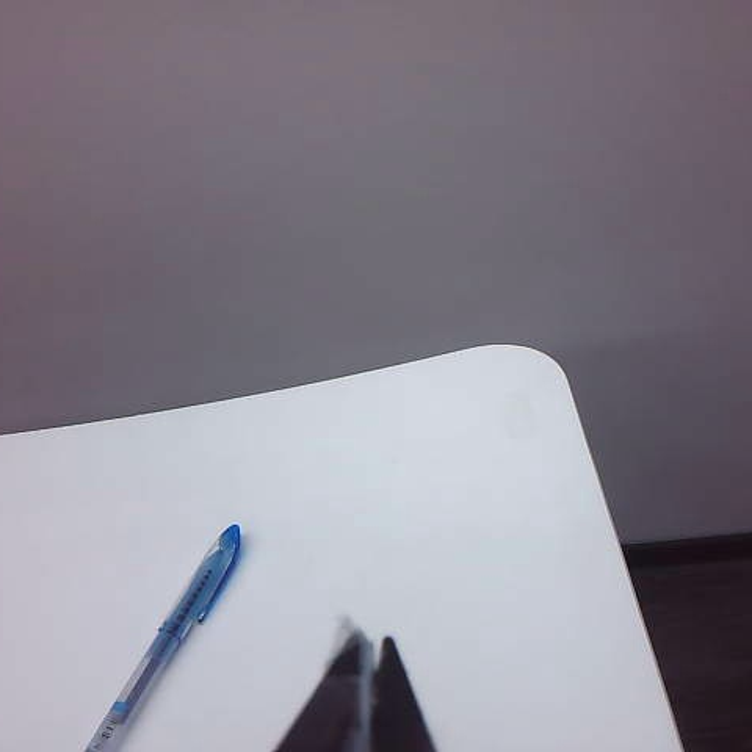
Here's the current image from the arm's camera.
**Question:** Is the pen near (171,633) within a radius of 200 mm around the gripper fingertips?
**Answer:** no

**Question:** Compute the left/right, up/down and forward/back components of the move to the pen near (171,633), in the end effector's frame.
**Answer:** 121 mm to the left, 200 mm down, 160 mm forward

